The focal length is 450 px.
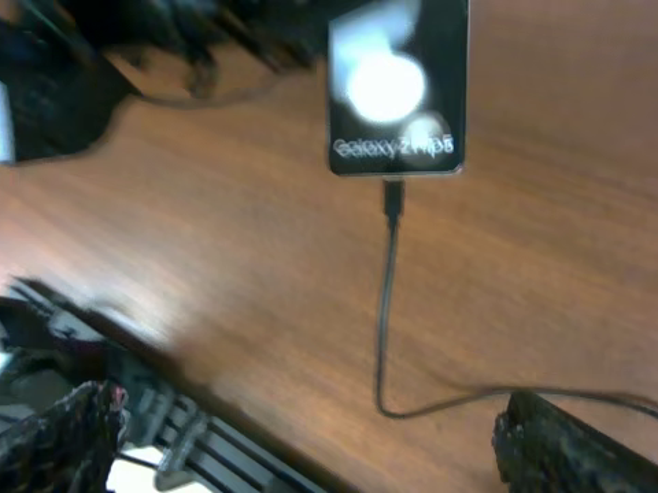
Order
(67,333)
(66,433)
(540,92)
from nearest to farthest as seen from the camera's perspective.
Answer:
(66,433) < (540,92) < (67,333)

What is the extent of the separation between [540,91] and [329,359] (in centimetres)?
32.6

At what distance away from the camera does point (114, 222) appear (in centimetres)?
54.9

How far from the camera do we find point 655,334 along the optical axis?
352mm

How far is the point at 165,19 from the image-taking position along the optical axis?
23.8cm

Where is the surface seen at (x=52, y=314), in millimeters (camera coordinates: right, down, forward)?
(-329, 81, 515)

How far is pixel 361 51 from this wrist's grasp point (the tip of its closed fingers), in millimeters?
186

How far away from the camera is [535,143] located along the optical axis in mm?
419

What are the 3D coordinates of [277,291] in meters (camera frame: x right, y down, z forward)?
(-0.053, 0.046, 0.458)

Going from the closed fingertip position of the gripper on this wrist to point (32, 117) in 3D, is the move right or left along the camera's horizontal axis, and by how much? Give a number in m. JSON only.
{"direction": "left", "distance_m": 0.155}

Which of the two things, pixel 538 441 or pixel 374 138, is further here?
pixel 374 138

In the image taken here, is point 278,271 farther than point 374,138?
Yes

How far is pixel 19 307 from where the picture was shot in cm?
37.6

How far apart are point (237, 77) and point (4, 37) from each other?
1.140 feet

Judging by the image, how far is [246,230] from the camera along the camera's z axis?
0.49 metres

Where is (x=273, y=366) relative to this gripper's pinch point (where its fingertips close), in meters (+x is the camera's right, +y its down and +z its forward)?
(-0.051, 0.083, 0.342)

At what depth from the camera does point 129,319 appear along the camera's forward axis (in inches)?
19.83

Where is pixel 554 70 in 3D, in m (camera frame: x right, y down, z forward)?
(0.216, -0.169, 0.433)

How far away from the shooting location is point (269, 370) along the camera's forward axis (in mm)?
437

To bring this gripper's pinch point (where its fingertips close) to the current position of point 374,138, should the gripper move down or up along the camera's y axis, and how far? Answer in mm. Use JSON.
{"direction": "up", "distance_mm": 90}

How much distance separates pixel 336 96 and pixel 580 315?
0.917ft

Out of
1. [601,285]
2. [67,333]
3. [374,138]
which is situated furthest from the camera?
[67,333]

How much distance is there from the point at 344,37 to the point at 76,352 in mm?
375

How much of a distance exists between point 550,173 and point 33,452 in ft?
1.42

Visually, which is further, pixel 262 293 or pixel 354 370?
pixel 262 293

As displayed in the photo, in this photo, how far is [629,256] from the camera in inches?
14.60

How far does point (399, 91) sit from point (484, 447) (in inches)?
11.61
